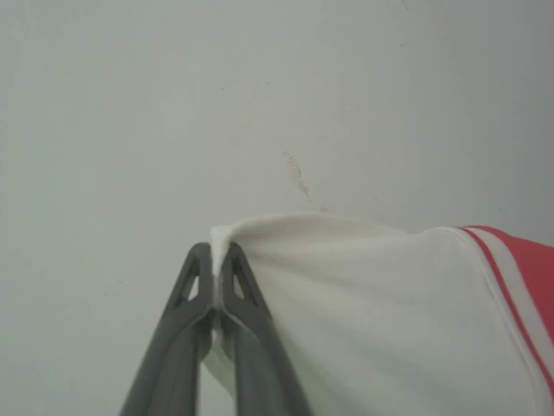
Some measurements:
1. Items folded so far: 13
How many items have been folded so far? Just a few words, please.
13 items
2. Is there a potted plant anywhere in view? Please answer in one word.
No
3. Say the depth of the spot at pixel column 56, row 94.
57.2 cm.
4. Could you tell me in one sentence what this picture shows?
A two-fingered gripper pinches the edge of a white piece of fabric with red at one side, against a plain pale surface.
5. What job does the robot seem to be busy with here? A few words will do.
Picking up or handling cloth
